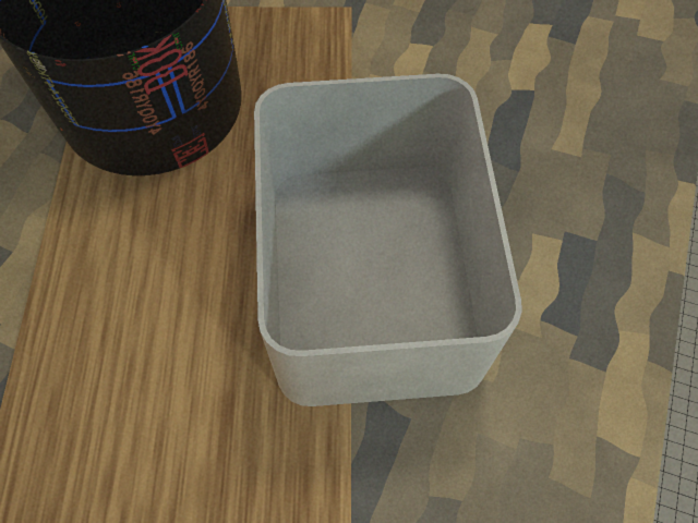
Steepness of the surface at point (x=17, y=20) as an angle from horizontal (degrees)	89
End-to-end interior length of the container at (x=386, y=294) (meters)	0.162
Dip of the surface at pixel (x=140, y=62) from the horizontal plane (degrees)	90
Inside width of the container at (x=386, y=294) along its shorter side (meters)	0.123
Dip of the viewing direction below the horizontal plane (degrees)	63
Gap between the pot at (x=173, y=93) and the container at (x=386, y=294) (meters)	0.054
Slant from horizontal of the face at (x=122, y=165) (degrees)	88
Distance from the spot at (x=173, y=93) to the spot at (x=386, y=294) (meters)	0.183
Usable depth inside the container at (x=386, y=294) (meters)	0.090
